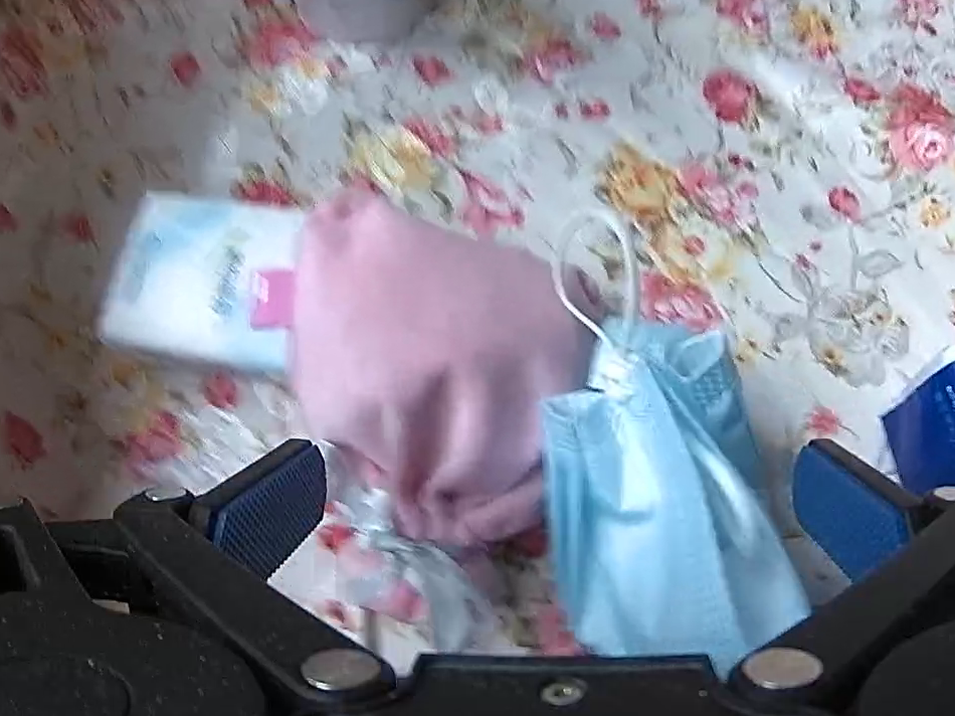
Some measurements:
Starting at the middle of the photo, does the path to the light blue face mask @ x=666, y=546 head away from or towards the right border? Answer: towards
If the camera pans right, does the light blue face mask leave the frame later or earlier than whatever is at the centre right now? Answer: later
